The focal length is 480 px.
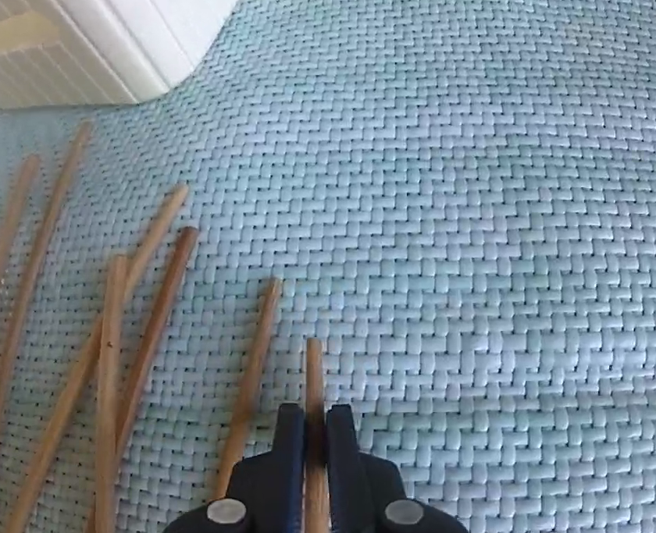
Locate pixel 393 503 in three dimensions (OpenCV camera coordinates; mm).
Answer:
(13, 44, 81)

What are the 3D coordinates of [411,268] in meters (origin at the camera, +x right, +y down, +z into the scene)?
(0.027, 0.000, 0.155)

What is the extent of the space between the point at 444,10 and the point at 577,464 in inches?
7.62

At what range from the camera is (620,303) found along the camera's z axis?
137 millimetres

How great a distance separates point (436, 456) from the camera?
0.13 meters

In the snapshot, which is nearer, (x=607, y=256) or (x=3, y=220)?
(x=607, y=256)

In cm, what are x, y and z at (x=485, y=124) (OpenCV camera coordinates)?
(5.9, -5.4, 17.0)

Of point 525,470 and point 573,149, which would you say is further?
point 573,149

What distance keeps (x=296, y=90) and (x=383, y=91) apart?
3.6 centimetres

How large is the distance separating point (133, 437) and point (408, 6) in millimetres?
217

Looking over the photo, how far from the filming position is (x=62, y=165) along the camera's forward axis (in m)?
0.21

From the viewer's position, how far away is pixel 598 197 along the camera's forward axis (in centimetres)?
15.1

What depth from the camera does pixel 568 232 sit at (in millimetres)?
149

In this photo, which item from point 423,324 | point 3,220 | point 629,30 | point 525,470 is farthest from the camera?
point 3,220

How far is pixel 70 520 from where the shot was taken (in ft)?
0.47

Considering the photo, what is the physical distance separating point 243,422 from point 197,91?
14.5 centimetres

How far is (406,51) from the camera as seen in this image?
19.0cm

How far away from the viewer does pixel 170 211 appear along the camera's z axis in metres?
0.18

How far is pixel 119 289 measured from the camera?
0.17 meters

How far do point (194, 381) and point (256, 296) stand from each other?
36 mm

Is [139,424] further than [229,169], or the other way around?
[229,169]

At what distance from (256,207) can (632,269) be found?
0.14 meters

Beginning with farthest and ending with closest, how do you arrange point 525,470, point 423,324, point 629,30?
1. point 629,30
2. point 423,324
3. point 525,470
